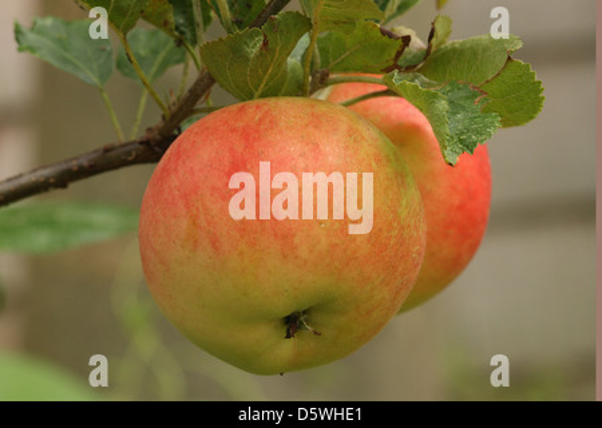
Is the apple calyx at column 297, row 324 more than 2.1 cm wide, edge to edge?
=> No
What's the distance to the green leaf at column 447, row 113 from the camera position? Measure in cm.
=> ~28.4 cm
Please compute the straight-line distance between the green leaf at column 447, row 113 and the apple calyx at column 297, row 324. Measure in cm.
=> ~7.1 cm
